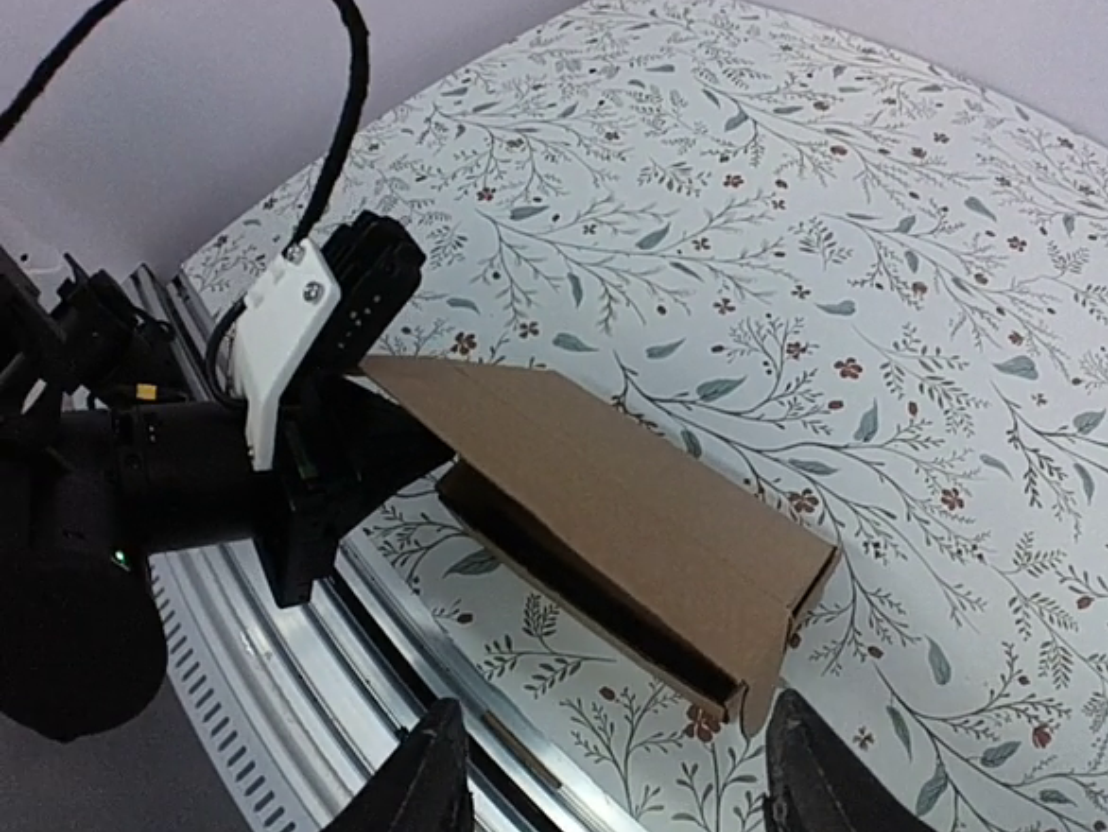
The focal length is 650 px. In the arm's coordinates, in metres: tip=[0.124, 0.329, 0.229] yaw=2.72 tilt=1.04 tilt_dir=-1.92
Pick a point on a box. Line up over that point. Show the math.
Box: pixel (677, 566)
Where the gripper would land: (681, 761)
Offset right in the picture ~ 0.008 m
Offset up in the picture ~ 0.057 m
Picture right, in the arm's axes = (cos(yaw), sin(yaw)) = (cos(2.72), sin(2.72)) = (-0.912, 0.409)
Picture up, in the arm's axes = (-sin(yaw), cos(yaw)) = (-0.409, -0.912)
Move = offset right * picture right + offset up * picture up = 0.008 * (-0.912, 0.409) + 0.057 * (-0.409, -0.912) = (-0.031, -0.049) m
Target = tip + move = (0.124, 0.329) + (-0.031, -0.049) = (0.093, 0.280) m
Length of the move = sqrt((-0.031)**2 + (-0.049)**2) = 0.058 m
Lined up already (within 0.02 m)? 0.058 >= 0.02, so no
